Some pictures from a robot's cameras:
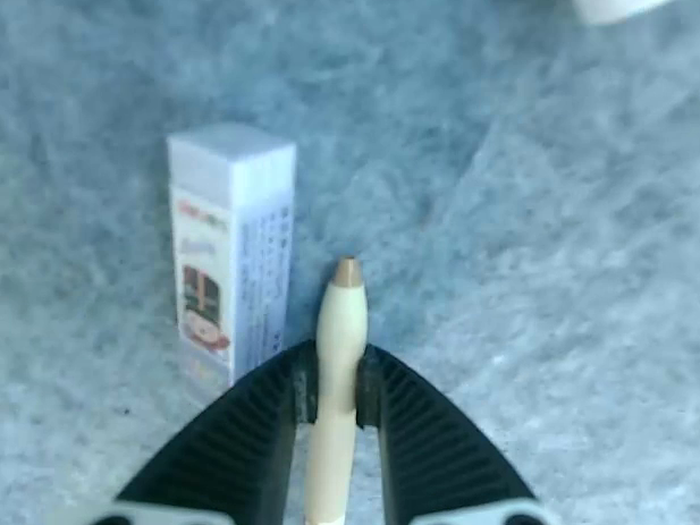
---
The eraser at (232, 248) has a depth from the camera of 9.4 centimeters.
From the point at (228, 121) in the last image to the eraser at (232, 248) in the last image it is 2.4 centimeters.
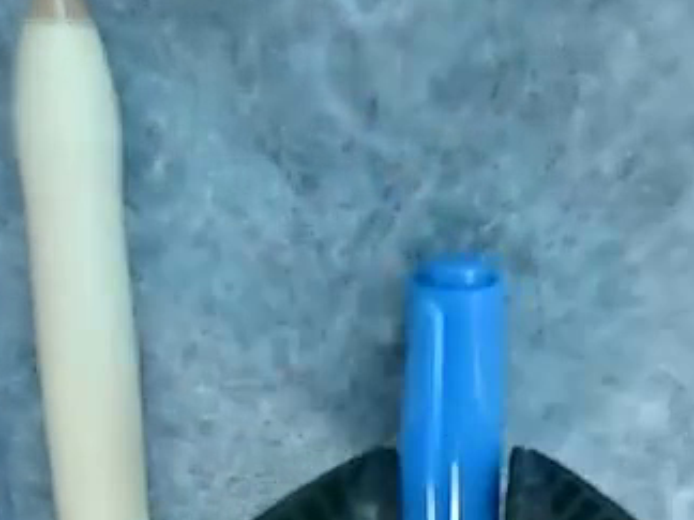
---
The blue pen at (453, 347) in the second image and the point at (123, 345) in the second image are 4.2 centimeters apart.
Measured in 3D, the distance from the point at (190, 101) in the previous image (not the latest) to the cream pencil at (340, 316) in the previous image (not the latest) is 5.2 centimeters.
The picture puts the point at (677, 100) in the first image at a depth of 8.8 centimeters.
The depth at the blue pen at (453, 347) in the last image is 11.4 centimeters.
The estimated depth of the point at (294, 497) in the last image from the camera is 11.3 centimeters.
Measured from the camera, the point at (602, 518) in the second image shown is 10.6 centimeters away.
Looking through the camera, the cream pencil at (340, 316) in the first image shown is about 11.1 centimeters away.
